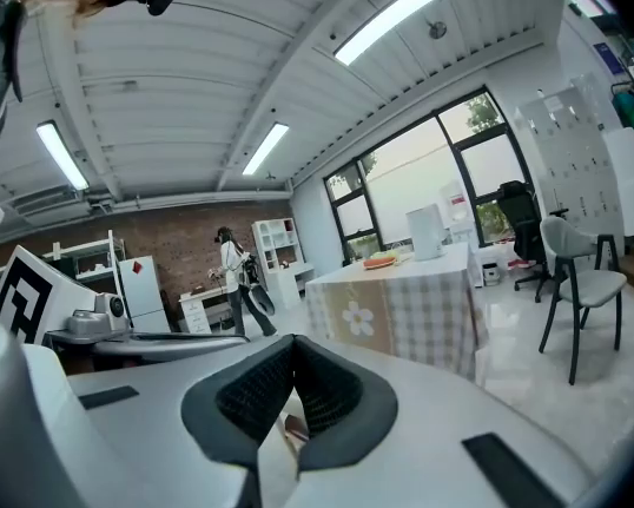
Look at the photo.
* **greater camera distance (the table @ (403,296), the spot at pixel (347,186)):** The spot at pixel (347,186)
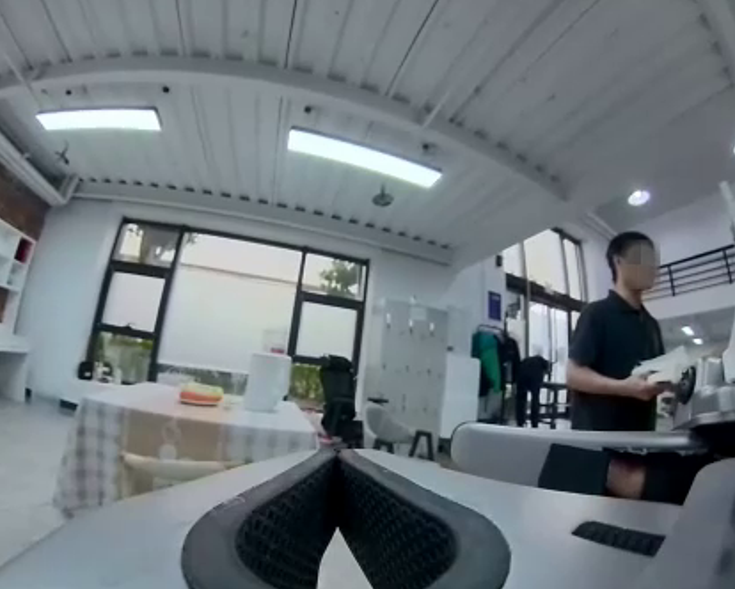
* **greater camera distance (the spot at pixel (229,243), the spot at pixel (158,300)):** The spot at pixel (229,243)
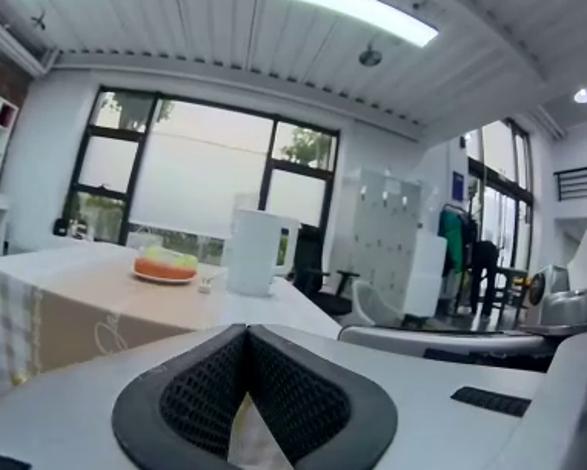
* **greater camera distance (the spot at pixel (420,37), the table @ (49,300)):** The spot at pixel (420,37)
